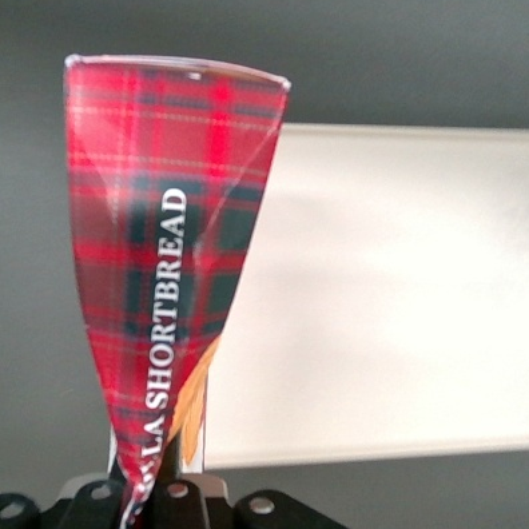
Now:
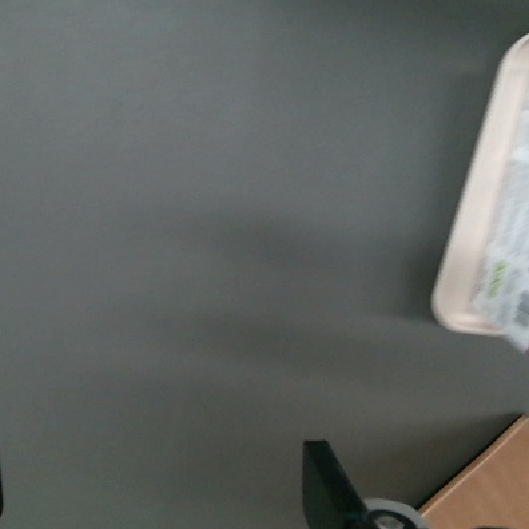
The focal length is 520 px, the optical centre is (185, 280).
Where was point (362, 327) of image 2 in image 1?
[74, 477]
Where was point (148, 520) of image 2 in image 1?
out of view
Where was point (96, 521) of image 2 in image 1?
out of view
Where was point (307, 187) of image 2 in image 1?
out of view
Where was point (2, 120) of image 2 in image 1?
out of view
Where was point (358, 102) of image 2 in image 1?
out of view
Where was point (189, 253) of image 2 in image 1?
out of view
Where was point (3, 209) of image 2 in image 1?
out of view
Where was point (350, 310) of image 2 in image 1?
[53, 459]
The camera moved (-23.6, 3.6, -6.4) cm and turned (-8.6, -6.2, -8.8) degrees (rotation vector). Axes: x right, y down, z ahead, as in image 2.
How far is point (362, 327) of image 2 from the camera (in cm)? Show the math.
Same point in image 1: (74, 477)
Lens distortion: small
Corrected for the turn = (74, 477) rotated by (8.6, 6.2, 8.8) degrees = (114, 376)
Parallax in x = 114 - 362 = -248 px
Pixels from centre = 114 - 185 = -71 px
Depth = (focal length * move right - pixels from centre * move ahead) / parallax = (520 * (-23.6) - (-71) * (-6.4)) / (-248) = (-12272 - 454.4) / (-248) = -12726.4 / (-248) = 51.3 cm
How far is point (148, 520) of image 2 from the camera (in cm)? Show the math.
Same point in image 1: out of view, so can't triangulate
Depth by eye: about 59.0 cm
